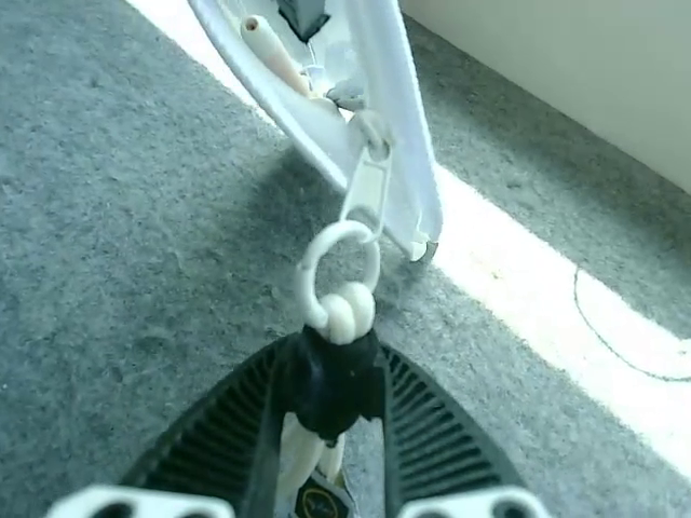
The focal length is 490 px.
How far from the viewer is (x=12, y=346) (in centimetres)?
20.0

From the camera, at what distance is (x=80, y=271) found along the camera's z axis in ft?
0.749

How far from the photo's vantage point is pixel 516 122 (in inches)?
16.37

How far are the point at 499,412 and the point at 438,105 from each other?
262 millimetres

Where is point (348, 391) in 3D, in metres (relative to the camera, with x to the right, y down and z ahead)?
(-0.002, 0.031, 0.113)

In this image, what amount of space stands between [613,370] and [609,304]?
49mm

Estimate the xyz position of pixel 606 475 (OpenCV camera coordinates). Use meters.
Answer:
(0.117, 0.102, 0.229)

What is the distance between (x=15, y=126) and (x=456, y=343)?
0.897ft

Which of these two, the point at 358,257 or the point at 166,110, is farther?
the point at 166,110

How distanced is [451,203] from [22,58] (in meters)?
0.295

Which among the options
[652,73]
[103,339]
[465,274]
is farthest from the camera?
[652,73]

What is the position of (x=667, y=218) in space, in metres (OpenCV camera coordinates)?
(0.241, -0.032, 0.380)

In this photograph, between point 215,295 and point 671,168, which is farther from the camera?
point 671,168

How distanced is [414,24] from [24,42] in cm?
33.5

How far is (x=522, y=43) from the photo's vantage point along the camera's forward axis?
0.439 metres

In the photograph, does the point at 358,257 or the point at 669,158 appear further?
the point at 669,158

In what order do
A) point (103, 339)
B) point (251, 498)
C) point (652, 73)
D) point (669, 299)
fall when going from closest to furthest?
point (251, 498), point (103, 339), point (669, 299), point (652, 73)

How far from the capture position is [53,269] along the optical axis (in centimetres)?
22.6

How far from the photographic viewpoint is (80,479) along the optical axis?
0.177m

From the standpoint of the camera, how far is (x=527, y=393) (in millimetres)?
247

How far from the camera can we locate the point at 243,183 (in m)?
0.290

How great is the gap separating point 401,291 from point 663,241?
0.733 ft

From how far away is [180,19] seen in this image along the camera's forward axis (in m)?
0.387
